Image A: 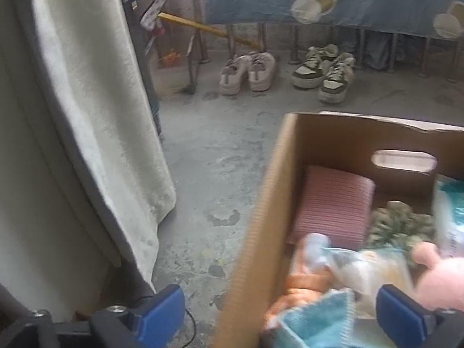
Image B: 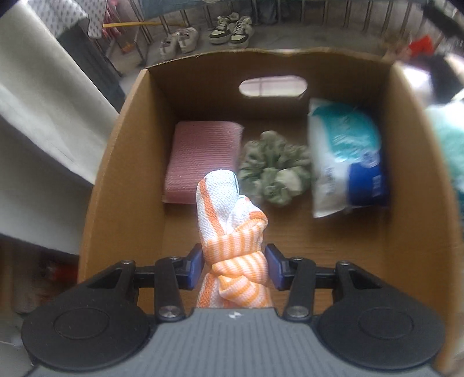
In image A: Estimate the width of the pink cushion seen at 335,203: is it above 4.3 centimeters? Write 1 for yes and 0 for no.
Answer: 1
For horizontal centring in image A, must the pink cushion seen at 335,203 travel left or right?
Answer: left
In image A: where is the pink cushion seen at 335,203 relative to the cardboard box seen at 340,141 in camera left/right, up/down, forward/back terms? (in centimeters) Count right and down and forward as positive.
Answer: [-0.8, 7.5, -0.7]
